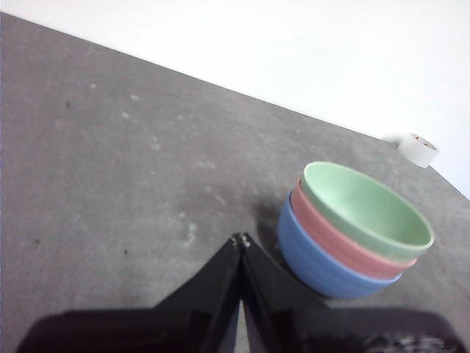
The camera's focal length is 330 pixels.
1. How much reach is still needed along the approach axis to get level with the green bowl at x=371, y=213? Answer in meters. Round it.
roughly 0.27 m
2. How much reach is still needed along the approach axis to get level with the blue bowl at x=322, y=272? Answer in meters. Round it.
roughly 0.16 m
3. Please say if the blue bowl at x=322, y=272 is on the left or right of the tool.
right
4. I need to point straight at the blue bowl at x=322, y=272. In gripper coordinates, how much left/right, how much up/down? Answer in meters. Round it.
right 0.08 m, down 0.13 m
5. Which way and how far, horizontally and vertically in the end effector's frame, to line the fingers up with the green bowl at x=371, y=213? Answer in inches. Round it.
right 7 in, down 5 in
